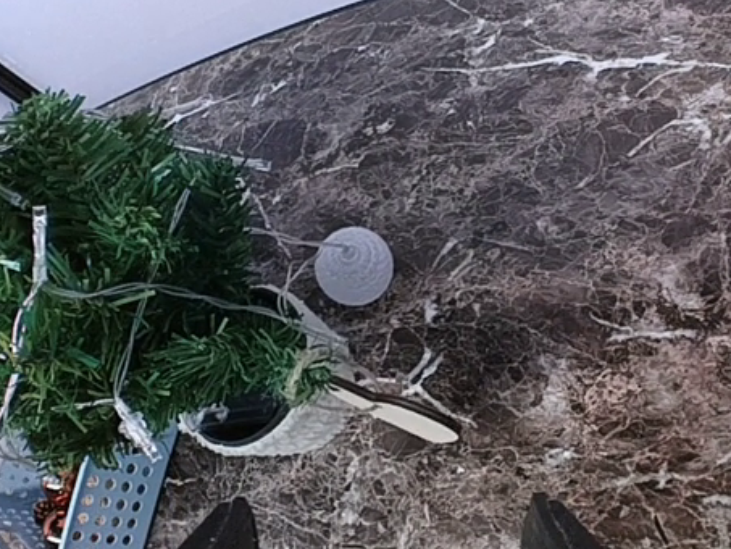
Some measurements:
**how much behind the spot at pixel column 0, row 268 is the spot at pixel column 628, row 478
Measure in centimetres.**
8.9 cm.

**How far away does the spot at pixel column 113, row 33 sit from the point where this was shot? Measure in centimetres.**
65.0 cm.

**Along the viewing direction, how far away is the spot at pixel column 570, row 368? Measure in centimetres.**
28.4 cm.

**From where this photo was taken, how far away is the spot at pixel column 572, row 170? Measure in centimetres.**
32.9 cm.

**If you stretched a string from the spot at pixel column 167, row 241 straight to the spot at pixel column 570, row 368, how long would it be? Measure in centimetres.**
21.5 cm.

